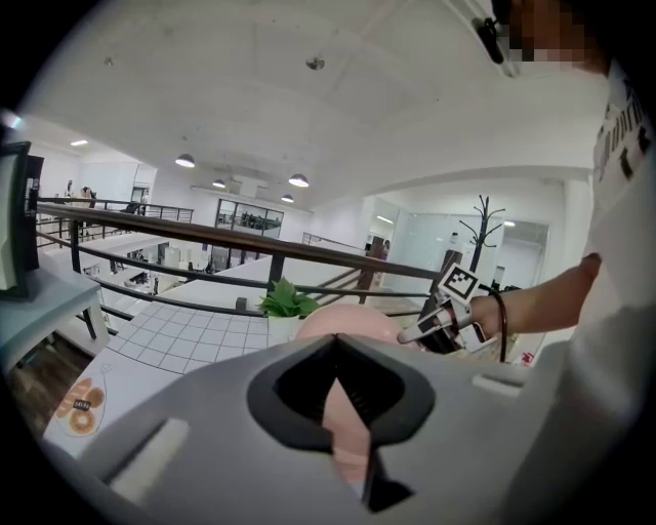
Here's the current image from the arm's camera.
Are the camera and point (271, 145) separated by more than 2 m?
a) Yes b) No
a
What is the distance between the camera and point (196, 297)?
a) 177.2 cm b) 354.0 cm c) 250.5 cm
a
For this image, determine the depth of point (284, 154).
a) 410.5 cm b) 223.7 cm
a
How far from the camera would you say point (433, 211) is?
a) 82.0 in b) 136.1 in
b
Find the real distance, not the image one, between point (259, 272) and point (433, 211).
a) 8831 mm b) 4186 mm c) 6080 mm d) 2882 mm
b
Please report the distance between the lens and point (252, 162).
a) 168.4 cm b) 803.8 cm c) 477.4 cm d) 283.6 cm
c
